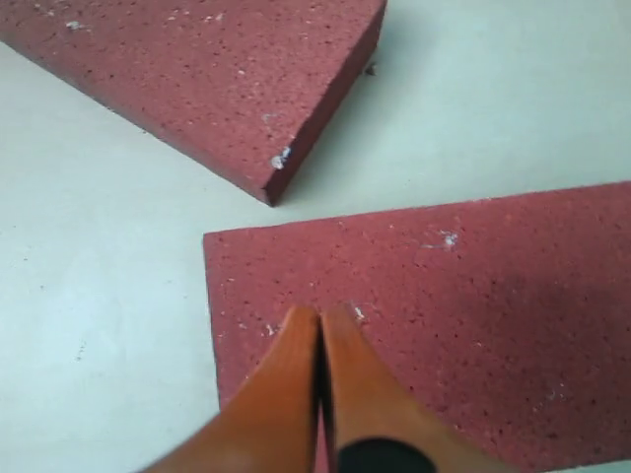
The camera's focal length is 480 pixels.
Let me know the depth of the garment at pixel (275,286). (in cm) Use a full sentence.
I can't find the garment in this picture.
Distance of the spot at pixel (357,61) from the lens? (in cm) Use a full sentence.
The range from the camera to the spot at pixel (357,61) is 26 centimetres.
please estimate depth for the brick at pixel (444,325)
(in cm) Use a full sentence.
The camera sees the brick at pixel (444,325) at a depth of 21 centimetres.
